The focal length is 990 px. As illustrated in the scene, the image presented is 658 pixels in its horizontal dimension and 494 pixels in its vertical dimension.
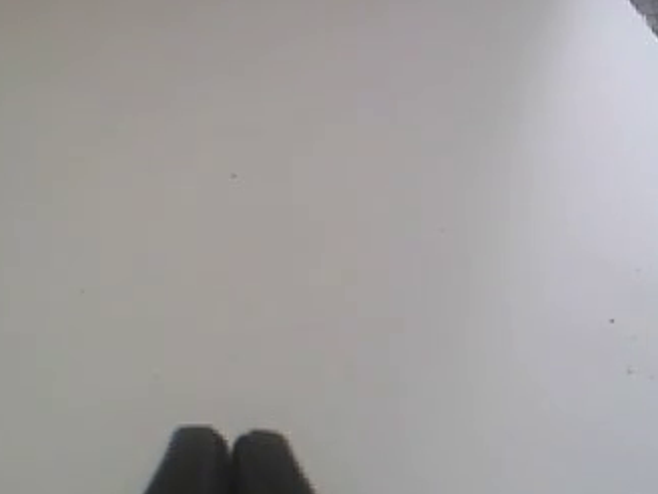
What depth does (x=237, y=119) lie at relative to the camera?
1.601 ft

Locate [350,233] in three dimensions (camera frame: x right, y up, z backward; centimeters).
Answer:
(0.9, 0.6, -42.1)

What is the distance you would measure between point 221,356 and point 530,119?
242 millimetres

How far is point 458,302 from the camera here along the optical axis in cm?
39.4

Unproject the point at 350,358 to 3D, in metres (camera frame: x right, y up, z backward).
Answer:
(0.007, -0.040, -0.361)

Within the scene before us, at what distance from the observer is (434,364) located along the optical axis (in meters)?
0.364

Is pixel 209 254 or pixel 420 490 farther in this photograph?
pixel 209 254

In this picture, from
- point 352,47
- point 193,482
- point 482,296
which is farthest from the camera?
point 352,47

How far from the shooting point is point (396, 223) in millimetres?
432

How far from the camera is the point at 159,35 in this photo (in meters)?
0.554

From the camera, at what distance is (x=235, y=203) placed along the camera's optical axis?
1.412 ft

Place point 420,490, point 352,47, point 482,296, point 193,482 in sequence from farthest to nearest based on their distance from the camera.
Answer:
point 352,47 > point 482,296 > point 420,490 > point 193,482

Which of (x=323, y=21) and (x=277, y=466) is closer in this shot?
(x=277, y=466)

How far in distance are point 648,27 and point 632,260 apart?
252 mm

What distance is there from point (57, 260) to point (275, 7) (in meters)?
0.273

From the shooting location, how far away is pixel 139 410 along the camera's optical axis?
0.328 meters

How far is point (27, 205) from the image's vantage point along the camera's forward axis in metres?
0.411

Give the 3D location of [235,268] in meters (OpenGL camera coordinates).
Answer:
(-0.037, -0.008, -0.394)

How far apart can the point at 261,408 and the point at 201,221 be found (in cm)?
10.8

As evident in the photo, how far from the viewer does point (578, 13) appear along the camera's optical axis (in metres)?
0.636

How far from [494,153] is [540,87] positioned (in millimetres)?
82

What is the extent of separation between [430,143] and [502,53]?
0.393 ft

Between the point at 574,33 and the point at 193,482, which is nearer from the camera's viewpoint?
the point at 193,482
